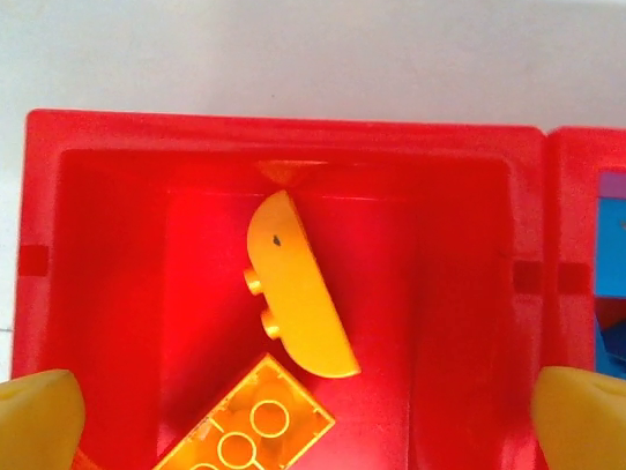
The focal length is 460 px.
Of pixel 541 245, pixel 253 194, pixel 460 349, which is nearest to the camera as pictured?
pixel 541 245

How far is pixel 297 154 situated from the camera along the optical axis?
108mm

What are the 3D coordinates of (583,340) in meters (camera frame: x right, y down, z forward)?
(0.060, 0.023, 0.103)

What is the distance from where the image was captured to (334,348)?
14.5 cm

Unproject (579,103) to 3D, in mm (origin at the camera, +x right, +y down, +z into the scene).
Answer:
(108, -54, 186)

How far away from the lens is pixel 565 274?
4.07 inches

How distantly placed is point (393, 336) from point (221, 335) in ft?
0.222

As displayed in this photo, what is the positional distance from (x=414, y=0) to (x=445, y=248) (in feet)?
0.351

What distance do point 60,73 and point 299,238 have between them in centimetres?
12.5

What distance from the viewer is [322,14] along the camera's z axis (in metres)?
0.184

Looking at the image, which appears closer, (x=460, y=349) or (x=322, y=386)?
(x=460, y=349)

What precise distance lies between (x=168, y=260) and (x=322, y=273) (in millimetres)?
61

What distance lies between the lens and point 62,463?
0.088m

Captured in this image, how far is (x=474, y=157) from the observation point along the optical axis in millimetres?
107

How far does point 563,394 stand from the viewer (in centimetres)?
8.5

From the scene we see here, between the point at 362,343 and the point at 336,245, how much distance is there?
0.131 feet

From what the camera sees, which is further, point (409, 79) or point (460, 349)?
point (409, 79)

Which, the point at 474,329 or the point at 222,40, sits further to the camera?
the point at 222,40

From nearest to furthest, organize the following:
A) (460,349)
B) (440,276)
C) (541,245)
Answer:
(541,245) < (460,349) < (440,276)

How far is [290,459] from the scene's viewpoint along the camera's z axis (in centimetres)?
15.2

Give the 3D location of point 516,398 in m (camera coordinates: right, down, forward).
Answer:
(0.046, 0.037, 0.105)

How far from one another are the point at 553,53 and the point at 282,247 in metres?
0.140

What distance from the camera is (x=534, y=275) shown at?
0.344 ft
